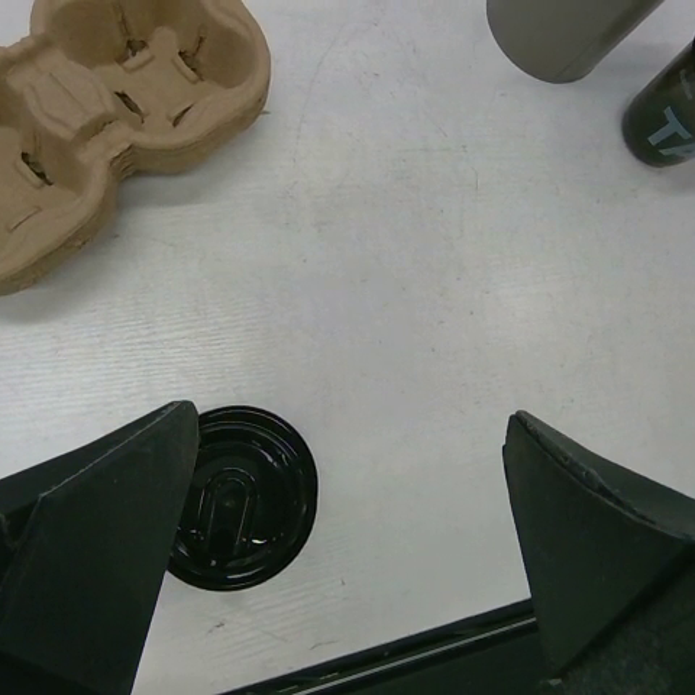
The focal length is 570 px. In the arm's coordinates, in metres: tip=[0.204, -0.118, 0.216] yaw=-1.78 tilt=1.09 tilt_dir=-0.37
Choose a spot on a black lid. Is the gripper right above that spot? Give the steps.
Black lid: pixel (249, 510)
Spot straight below the gripper: (269, 439)
Offset right in the image: about -0.008 m
Offset up in the image: about -0.038 m
Image right, in the arm's axes = (cos(yaw), sin(yaw)) = (cos(-1.78), sin(-1.78)) = (-0.208, -0.978)
Image up, in the arm's axes = (-sin(yaw), cos(yaw)) = (0.978, -0.208)
Move = offset right * image right + offset up * image up = -0.008 * (-0.208, -0.978) + (-0.038) * (0.978, -0.208) = (-0.035, 0.016) m
Target = tip + move = (0.204, -0.118) + (-0.035, 0.016) = (0.169, -0.102) m
Distance to move = sqrt((-0.035)^2 + 0.016^2) = 0.038 m
Lined up (within 0.02 m)? 0.038 >= 0.02, so no
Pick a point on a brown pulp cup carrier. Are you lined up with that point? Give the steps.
Brown pulp cup carrier: pixel (28, 133)
Spot straight below the gripper: (269, 439)
Offset right in the image: about -0.132 m
Offset up in the image: about 0.151 m
Image right, in the arm's axes = (cos(yaw), sin(yaw)) = (cos(-1.78), sin(-1.78)) = (-0.208, -0.978)
Image up, in the arm's axes = (-sin(yaw), cos(yaw)) = (0.978, -0.208)
Move = offset right * image right + offset up * image up = -0.132 * (-0.208, -0.978) + 0.151 * (0.978, -0.208) = (0.175, 0.098) m
Target = tip + move = (0.204, -0.118) + (0.175, 0.098) = (0.379, -0.020) m
Distance to move = sqrt(0.175^2 + 0.098^2) = 0.201 m
Lined up (within 0.02 m)? 0.201 >= 0.02, so no
